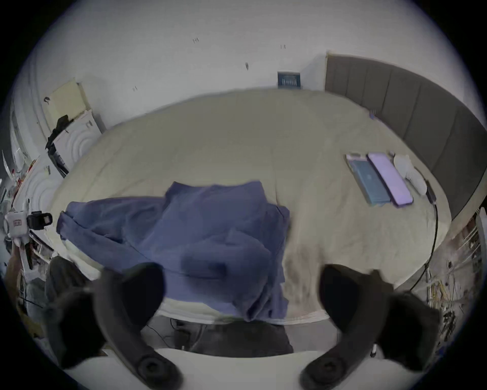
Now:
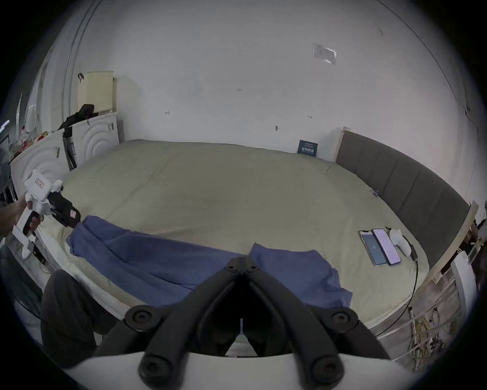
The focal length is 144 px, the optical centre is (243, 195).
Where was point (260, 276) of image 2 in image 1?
on the gripper
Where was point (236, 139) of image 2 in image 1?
[207, 89]
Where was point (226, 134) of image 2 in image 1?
[196, 87]
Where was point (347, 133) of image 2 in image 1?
[331, 56]
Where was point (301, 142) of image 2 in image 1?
[280, 74]
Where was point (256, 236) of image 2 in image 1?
[188, 175]
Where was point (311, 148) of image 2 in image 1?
[293, 80]
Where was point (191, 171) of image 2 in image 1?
[151, 131]
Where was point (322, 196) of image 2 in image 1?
[293, 119]
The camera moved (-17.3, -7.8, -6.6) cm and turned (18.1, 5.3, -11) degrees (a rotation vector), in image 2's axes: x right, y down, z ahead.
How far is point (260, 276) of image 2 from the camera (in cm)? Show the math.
Match in image 1: it moves with the camera, so can't triangulate
Estimated depth ≈ 7.5 cm
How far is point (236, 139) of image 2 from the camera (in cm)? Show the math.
Match in image 1: (207, 89)
Lens distortion: too large to triangulate
Estimated depth ≈ 116.4 cm
